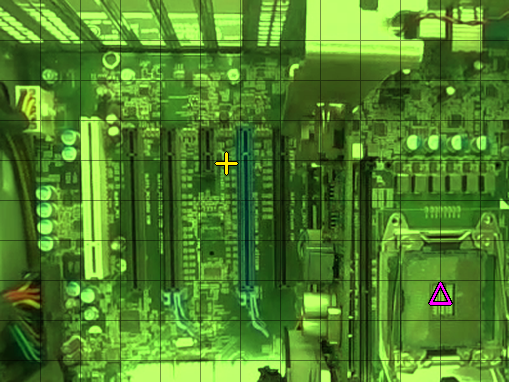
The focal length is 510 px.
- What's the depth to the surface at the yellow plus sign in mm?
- Approximately 289 mm
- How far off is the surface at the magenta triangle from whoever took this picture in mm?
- Approximately 288 mm
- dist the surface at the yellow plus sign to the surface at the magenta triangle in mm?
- Approximately 146 mm
